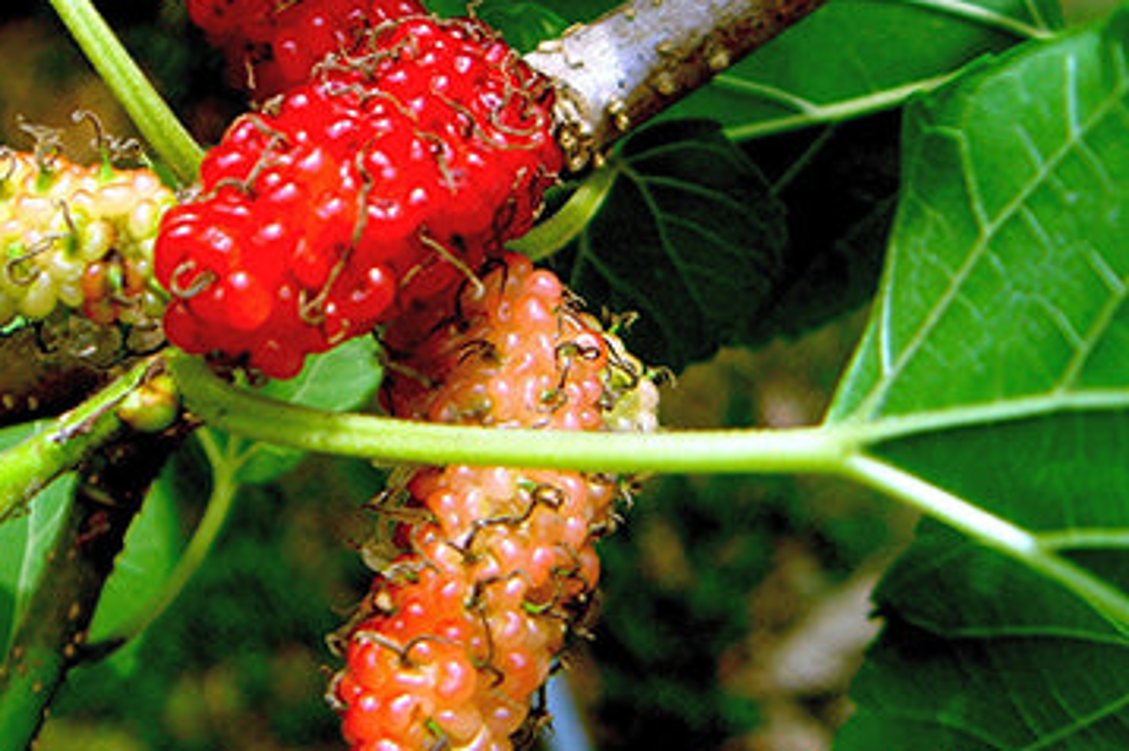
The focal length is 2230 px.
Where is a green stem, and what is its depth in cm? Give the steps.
Location: (496, 437)
Endpoints: (187, 405), (837, 468)
Apparent size = √((837 − 187)² + (468 − 405)²) = 653 px
Actual size ≈ 3.6 cm
Depth = focal length × actual size / apparent size = 2230 × 3.6 / 653 = 12.3 cm
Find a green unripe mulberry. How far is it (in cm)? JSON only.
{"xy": [11, 238], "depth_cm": 12.3}
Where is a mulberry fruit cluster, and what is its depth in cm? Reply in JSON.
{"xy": [332, 108], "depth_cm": 12.4}
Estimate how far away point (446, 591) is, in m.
0.13
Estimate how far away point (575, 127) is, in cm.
13.6
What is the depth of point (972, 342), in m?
0.13
